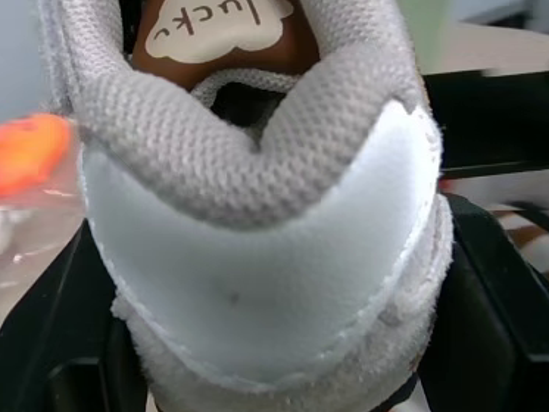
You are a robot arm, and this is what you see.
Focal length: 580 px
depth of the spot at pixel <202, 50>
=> It's roughly 7.0 centimeters from the lens.
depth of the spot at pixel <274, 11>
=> It's roughly 7.2 centimeters from the lens.
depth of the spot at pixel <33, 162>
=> It's roughly 47.7 centimeters from the lens.
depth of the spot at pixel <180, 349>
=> It's roughly 6.3 centimeters from the lens.
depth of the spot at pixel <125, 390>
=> It's roughly 6.4 centimeters from the lens.
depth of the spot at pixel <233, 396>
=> It's roughly 6.5 centimeters from the lens.
